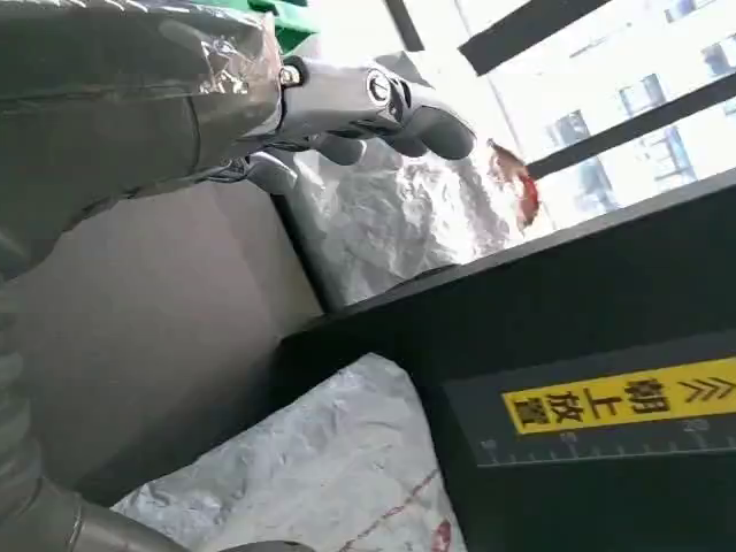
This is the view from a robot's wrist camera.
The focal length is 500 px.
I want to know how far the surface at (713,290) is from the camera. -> 0.191 m
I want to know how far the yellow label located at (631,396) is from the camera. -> 0.216 m
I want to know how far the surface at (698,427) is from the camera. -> 0.206 m
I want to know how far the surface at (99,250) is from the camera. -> 0.234 m
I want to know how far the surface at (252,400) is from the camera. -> 0.279 m
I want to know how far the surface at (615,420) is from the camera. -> 0.222 m
